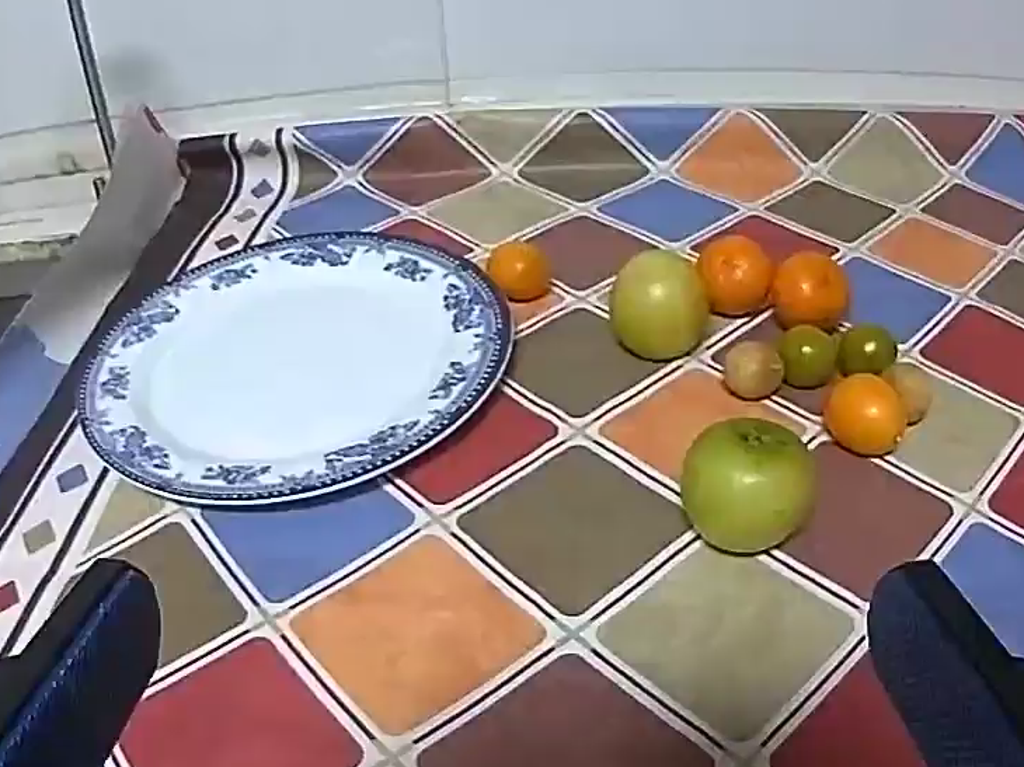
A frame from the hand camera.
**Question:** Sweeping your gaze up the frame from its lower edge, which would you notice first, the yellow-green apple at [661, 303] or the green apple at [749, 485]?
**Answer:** The green apple

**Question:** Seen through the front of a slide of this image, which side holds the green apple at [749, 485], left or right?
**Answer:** Right

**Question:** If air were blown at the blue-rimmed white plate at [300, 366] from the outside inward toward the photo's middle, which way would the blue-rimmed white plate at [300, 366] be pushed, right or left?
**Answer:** Right

